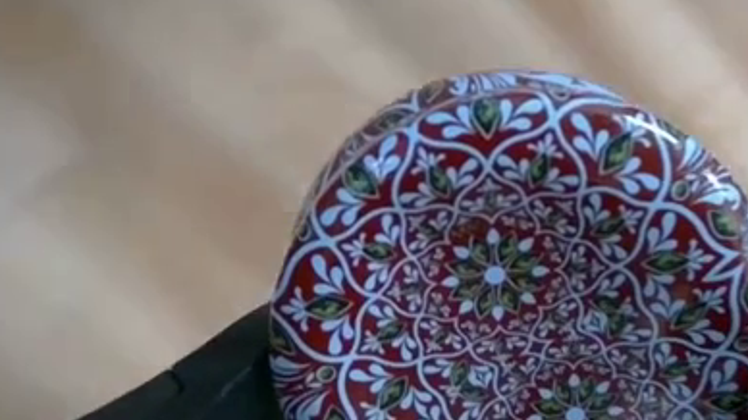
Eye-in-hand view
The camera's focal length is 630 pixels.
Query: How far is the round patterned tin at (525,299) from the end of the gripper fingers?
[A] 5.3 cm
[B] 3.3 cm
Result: B
